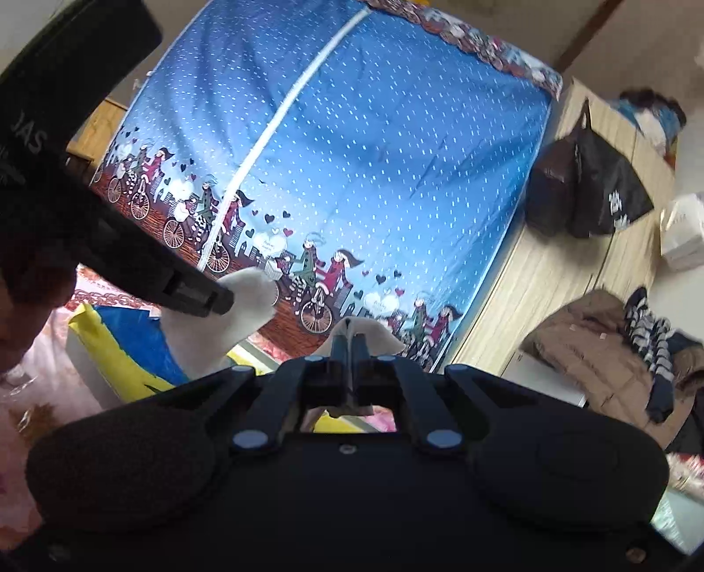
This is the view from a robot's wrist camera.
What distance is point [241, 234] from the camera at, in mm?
1048 mm.
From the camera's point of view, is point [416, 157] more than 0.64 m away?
Yes.
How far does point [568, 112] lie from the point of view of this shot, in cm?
94.3 cm.
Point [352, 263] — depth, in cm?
103.3 cm.
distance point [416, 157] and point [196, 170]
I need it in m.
0.778 m.
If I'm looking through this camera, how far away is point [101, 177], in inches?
44.9 in.
